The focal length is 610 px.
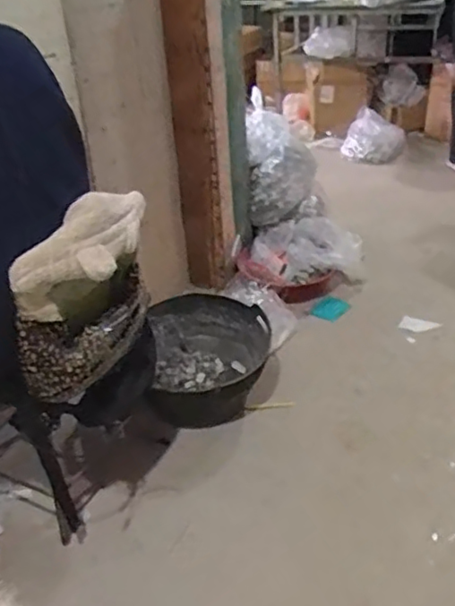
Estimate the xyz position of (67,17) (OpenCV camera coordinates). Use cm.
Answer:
(-39.2, -70.0, 146.7)

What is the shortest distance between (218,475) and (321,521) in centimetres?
26.9

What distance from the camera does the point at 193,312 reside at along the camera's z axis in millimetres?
1812

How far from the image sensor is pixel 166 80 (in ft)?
6.175

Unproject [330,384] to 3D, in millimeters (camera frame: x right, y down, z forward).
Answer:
(292, 232, 1783)

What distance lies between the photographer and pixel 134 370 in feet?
4.398

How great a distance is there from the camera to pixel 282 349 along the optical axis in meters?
1.936

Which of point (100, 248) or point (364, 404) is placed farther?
point (364, 404)

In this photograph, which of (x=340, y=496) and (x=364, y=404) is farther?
(x=364, y=404)

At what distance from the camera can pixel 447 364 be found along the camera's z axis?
6.076 feet

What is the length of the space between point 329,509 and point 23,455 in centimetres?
77.8

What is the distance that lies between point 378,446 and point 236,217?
105.1 cm

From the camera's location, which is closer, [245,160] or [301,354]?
[301,354]

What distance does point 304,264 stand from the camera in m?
2.188

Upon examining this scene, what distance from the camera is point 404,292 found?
89.28 inches

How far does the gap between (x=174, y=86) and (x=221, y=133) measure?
0.211m

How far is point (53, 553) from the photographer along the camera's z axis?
4.457 ft

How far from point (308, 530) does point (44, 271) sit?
837 millimetres

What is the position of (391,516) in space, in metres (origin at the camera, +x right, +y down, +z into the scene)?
(0.372, 0.484, 1.432)

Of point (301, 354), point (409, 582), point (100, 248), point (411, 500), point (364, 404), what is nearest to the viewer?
point (100, 248)

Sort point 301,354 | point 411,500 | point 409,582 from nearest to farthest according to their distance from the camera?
point 409,582 < point 411,500 < point 301,354

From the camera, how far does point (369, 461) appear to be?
1.559 metres

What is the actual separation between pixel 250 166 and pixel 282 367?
83.9 centimetres
